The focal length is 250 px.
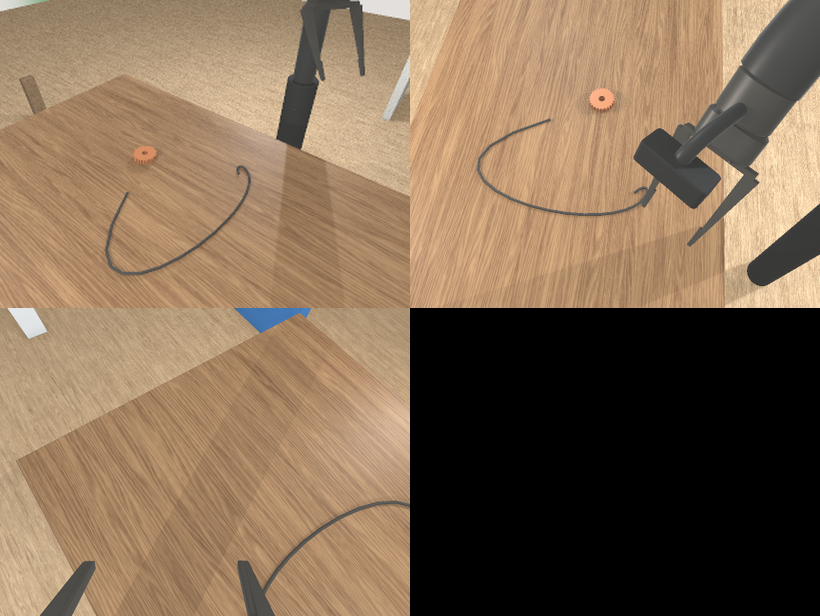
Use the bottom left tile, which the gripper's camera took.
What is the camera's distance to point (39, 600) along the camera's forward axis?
37.84 inches

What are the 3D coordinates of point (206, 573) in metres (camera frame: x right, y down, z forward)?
(0.002, 0.145, 0.324)

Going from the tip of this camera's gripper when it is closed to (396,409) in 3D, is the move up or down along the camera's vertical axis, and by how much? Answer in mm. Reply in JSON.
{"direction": "up", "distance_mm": 140}

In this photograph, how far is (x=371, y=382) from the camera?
0.472m

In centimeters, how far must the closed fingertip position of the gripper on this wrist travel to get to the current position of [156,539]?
24.2

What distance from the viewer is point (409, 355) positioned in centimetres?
162.9

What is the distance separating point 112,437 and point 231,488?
7.92 inches

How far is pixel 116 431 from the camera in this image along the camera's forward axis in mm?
393

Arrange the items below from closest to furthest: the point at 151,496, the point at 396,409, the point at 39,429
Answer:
the point at 151,496 < the point at 396,409 < the point at 39,429

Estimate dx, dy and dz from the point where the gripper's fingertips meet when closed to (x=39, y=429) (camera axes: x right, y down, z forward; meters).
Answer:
(-0.812, -0.204, 1.130)

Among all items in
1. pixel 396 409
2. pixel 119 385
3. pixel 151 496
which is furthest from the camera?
pixel 119 385

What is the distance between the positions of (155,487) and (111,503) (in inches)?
2.60

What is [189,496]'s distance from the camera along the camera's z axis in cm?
36.2

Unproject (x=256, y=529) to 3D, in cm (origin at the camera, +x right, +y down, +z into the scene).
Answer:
(7.4, 9.5, 35.1)

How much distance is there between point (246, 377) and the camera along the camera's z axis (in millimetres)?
454

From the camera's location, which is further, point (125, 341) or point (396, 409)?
point (125, 341)

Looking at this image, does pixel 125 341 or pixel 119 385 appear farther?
pixel 125 341

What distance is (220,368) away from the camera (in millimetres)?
459

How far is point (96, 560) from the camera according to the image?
0.321m

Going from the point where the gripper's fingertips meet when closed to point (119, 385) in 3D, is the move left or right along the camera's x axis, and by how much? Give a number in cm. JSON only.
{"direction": "left", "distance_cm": 45.9}

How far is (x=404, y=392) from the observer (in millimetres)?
1506

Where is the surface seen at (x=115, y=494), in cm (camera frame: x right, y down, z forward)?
(-12.8, 4.6, 35.5)

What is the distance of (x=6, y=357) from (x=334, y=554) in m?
1.811

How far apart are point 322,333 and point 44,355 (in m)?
1.507

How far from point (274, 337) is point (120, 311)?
1.476 m

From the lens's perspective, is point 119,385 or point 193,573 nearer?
point 193,573

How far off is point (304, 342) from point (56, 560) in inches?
45.55
